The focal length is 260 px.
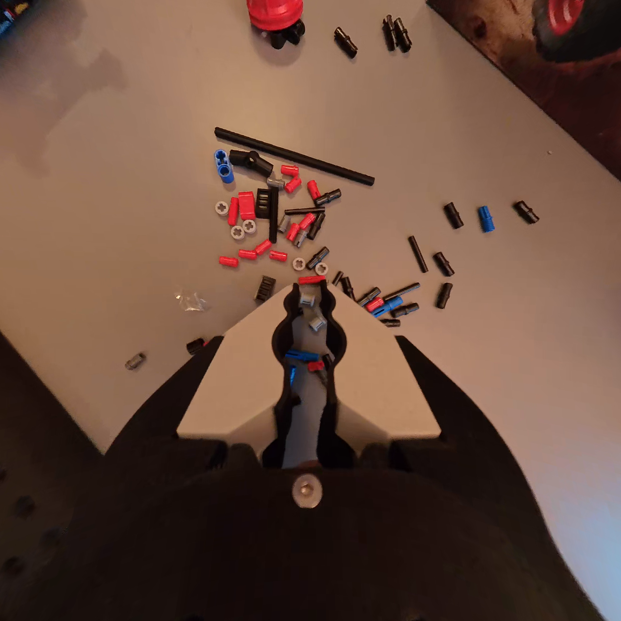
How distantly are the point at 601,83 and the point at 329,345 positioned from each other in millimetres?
197

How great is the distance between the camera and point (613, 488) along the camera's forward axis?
173 mm

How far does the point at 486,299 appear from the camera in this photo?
0.16 metres

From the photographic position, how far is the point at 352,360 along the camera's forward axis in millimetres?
84

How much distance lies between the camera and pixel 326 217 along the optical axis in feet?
0.51

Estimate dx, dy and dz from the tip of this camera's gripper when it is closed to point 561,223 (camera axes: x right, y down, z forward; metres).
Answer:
(0.158, -0.040, 0.013)

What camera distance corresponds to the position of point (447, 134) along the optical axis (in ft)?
0.52

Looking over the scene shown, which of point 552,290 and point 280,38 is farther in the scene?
point 552,290

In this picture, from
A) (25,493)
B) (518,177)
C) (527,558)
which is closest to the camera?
(527,558)

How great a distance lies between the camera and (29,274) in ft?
0.48

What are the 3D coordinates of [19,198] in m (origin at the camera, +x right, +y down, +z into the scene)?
(-0.161, -0.062, 0.144)

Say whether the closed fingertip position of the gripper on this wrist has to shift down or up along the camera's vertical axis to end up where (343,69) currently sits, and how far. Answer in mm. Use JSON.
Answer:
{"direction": "up", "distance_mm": 128}

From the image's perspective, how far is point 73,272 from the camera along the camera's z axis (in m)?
0.15

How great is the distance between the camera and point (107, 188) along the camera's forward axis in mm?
148

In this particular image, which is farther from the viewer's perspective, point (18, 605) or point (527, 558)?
point (18, 605)

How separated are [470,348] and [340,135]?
15.3 cm

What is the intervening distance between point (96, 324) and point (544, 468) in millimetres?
292

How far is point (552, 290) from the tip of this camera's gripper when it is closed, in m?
0.15

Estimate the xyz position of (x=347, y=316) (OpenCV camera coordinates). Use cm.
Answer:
(1.5, 0.2, 10.5)

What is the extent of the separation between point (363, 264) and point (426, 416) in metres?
0.11

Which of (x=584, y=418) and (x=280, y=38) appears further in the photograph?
(x=584, y=418)

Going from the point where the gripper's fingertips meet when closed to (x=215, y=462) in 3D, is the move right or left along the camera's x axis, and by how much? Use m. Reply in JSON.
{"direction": "left", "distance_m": 0.022}

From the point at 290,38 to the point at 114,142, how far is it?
117 millimetres

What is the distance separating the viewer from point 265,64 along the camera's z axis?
15.1cm

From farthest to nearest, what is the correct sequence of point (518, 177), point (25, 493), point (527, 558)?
point (518, 177) > point (25, 493) > point (527, 558)

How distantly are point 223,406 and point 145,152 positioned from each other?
0.16 meters

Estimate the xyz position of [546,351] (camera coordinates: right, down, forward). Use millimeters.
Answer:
(152, 27, 168)
